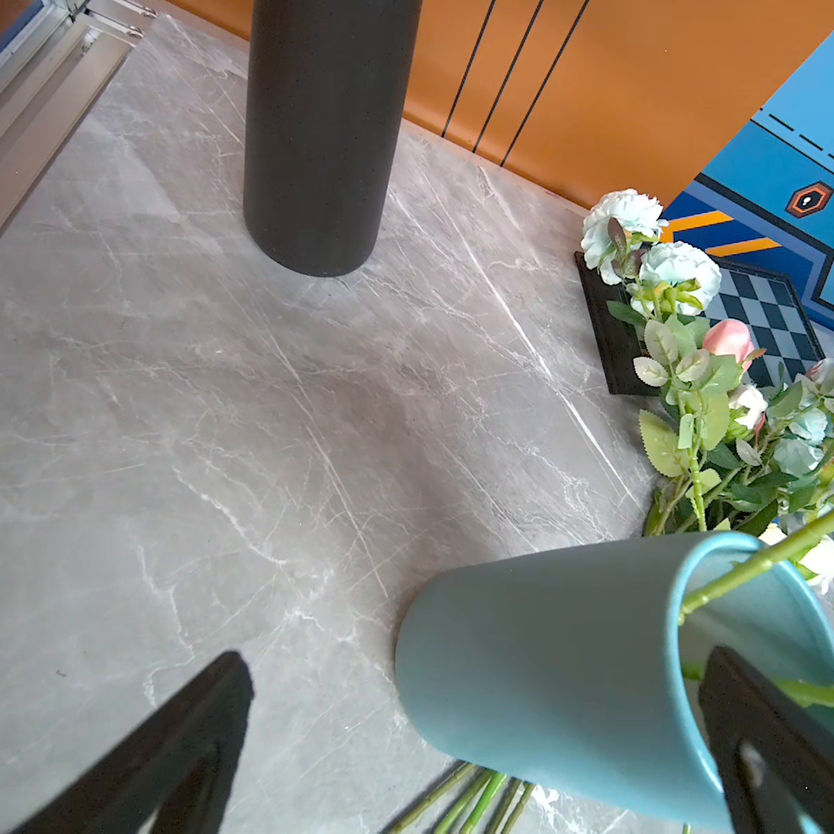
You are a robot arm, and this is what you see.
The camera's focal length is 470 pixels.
In this image, the black vase at column 329, row 50 sits on the gripper's left.
In this image, the pink bud at column 728, row 340 sits on the gripper's right.
Projected onto the approach axis, the distance from the fingertips to the black vase at column 329, row 50 comes to 22.1cm.
For the fingertips to be even with the pink bud at column 728, row 340, the arm must advance 33.6cm.
In the gripper's frame, the black vase at column 329, row 50 sits relative to its pointing line, up or down, at 13.2cm up.
